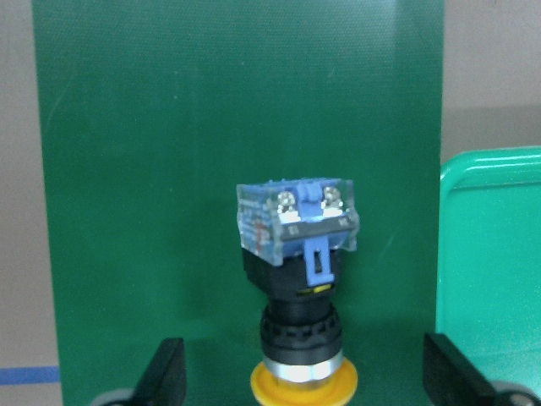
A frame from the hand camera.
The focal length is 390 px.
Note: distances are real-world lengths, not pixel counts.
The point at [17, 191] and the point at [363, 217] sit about 0.180 m from each other.
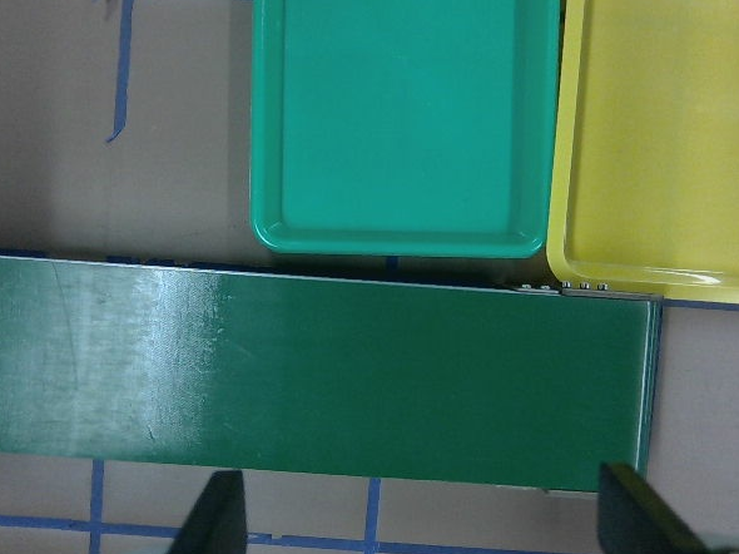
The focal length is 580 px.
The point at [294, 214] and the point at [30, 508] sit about 0.355 m from each other.
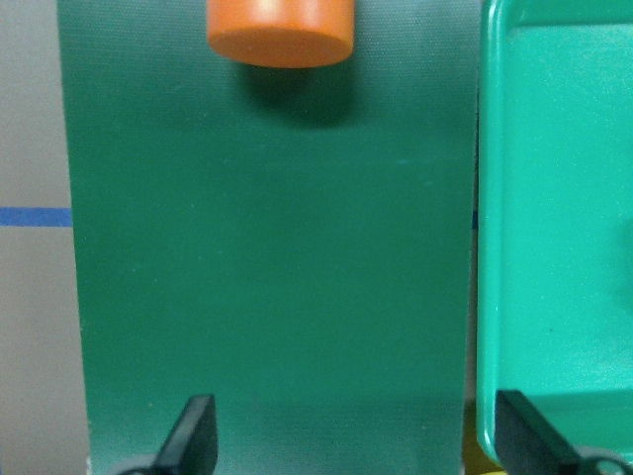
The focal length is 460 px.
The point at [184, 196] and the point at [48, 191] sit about 0.110 m from each other.
